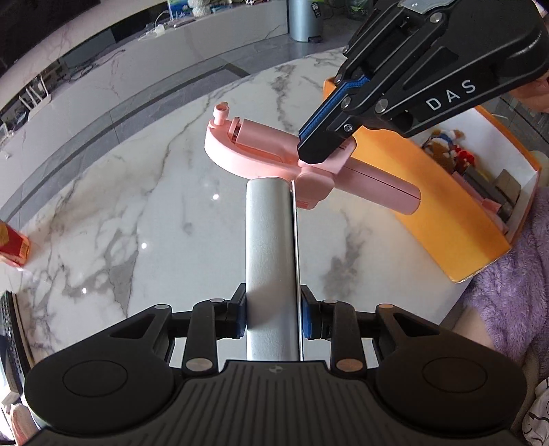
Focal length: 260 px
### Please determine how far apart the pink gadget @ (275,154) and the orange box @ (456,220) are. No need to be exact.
It comes to 197 mm.

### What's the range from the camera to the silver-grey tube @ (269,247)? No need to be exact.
Close to 136 mm.

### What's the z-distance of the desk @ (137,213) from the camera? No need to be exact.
It's 319 mm away.

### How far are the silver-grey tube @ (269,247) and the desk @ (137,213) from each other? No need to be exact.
About 262 mm apart.

